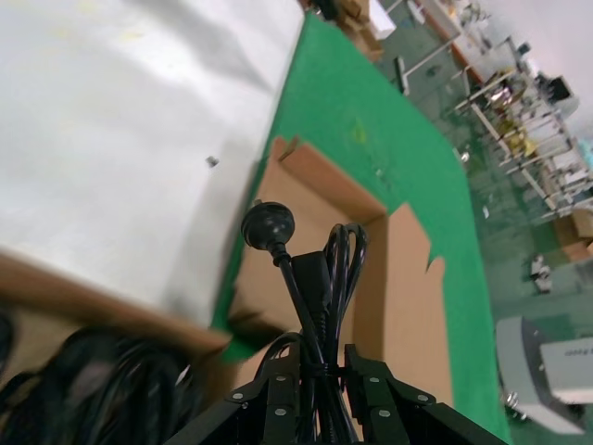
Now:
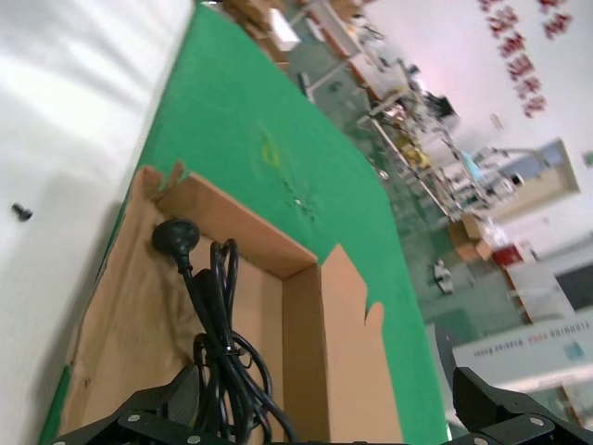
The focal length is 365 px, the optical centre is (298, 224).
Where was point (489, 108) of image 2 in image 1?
out of view
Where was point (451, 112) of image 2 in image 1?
[567, 94]
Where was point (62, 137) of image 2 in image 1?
[228, 119]
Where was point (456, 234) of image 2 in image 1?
[563, 231]
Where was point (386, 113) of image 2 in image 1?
[489, 97]
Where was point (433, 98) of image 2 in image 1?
[544, 80]
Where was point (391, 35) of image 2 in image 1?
[498, 13]
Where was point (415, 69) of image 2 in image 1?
[525, 48]
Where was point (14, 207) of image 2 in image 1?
[208, 158]
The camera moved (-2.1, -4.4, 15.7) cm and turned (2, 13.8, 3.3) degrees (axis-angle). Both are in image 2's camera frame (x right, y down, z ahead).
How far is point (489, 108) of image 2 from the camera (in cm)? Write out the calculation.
In image 1: out of view, so can't triangulate
Depth ≈ 480.0 cm
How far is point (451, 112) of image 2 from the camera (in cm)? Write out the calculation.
In image 1: (567, 94)
Lens distortion: small
Without the rotation = (567, 94) rotated by (-2, -13.8, -3.3) degrees = (442, 113)
Disparity in x = 442 − 451 = -9 px, too small to triangulate
Depth ≈ 427.9 cm
